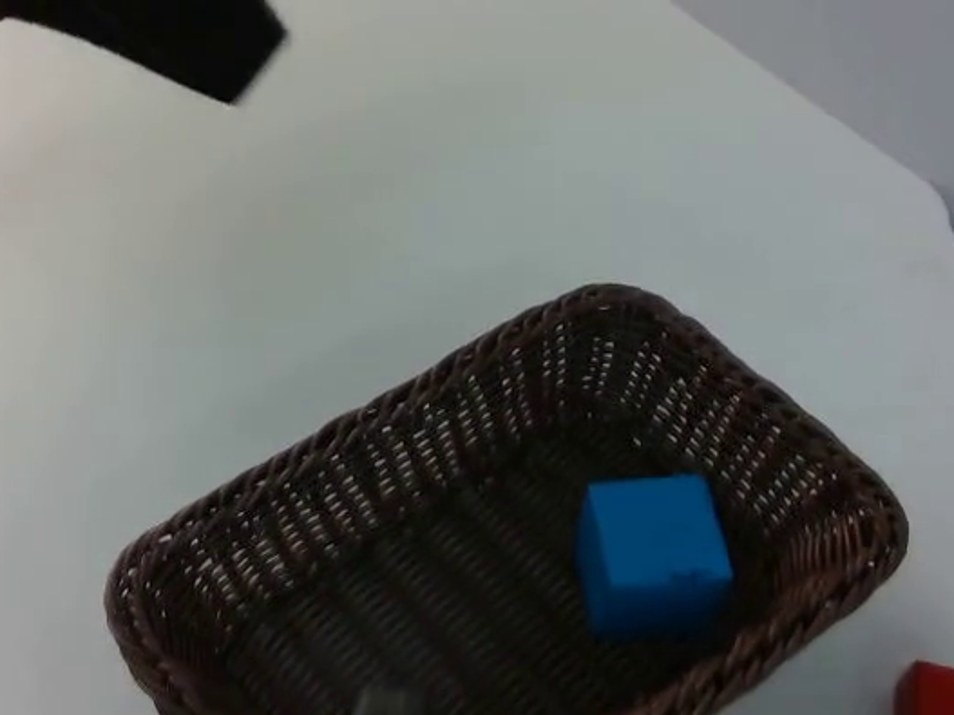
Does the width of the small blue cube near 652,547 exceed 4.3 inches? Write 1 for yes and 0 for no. 0
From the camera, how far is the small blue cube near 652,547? About 17.7 inches
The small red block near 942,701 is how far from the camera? About 17.9 inches
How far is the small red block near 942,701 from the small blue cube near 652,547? About 5.3 inches
